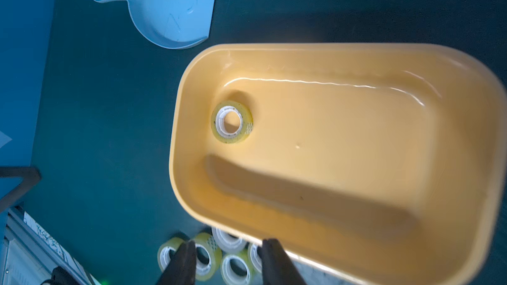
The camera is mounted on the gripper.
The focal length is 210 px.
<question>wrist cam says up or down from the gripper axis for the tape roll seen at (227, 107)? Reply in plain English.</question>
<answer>Seen from the hand camera, aiming at the tape roll seen at (227, 107) calls for a shift up.</answer>
